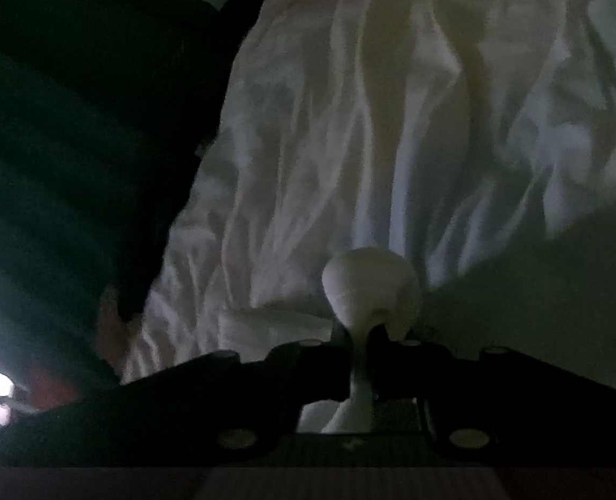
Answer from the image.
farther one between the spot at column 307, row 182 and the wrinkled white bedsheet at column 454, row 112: the spot at column 307, row 182
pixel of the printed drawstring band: can't see any printed drawstring band
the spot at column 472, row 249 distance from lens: 18.1 cm
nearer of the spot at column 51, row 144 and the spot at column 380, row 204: the spot at column 380, row 204
